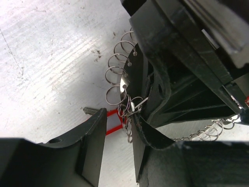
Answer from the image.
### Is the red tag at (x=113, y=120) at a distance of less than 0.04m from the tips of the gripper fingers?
Yes

